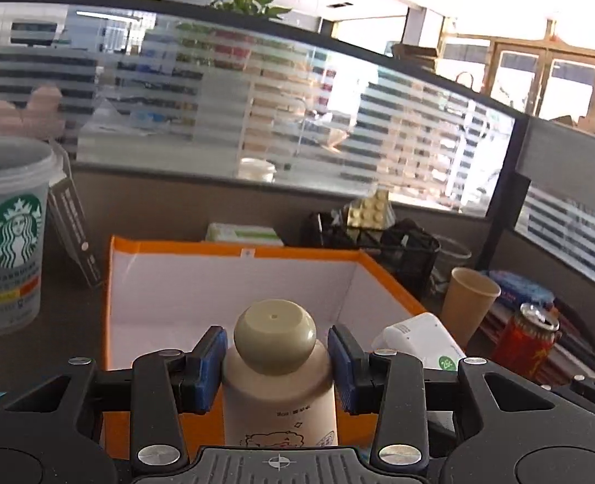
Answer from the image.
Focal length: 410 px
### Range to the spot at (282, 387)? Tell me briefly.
Close to 11.5 centimeters.

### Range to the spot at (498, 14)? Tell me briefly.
Close to 410.4 centimeters.

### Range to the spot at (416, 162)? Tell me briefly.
Close to 64.0 centimeters.

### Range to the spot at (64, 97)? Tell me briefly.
Close to 42.6 centimeters.

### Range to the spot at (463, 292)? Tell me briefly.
Close to 51.2 centimeters.

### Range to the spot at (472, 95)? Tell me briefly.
Close to 62.3 centimeters.

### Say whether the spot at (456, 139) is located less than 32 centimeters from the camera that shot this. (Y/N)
N.

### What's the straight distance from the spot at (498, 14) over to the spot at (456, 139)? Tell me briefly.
About 489.9 centimeters.

